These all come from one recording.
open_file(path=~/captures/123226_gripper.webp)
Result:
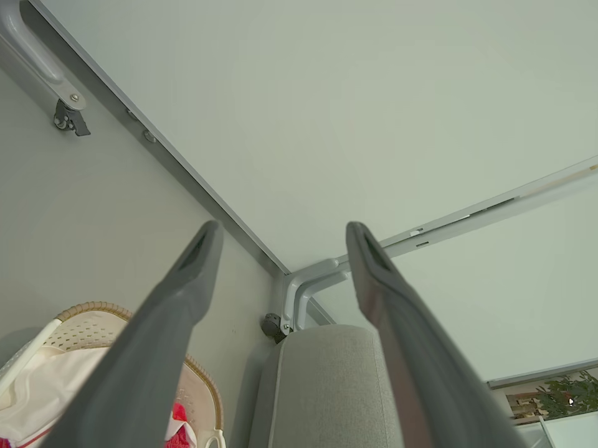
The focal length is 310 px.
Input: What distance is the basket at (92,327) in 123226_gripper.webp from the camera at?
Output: It's roughly 38.9 cm from the lens.
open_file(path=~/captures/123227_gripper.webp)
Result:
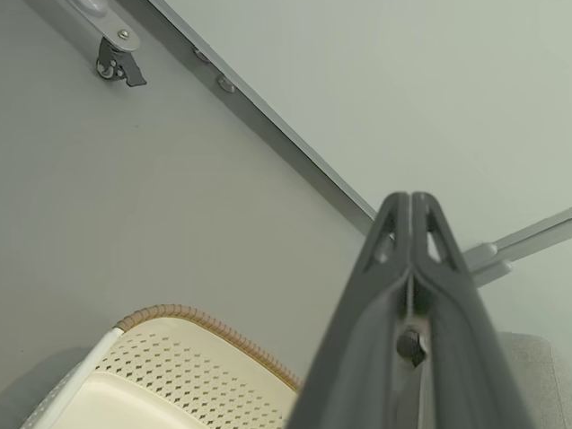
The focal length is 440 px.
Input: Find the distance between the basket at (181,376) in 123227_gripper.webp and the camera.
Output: Its depth is about 52.5 cm.
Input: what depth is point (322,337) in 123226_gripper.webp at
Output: Looks like 70.3 cm.
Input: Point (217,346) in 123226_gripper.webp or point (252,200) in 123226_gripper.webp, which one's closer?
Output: Point (217,346) in 123226_gripper.webp is closer.
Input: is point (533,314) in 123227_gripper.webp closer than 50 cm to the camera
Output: no
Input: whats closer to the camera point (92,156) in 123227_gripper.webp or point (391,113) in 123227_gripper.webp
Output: It looks like point (92,156) in 123227_gripper.webp is nearer.
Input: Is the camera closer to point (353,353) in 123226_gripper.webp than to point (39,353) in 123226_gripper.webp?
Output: no
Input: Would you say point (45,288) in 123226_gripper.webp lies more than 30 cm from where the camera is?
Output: yes
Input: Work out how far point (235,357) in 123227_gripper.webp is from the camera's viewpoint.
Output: It's about 48.8 cm away.
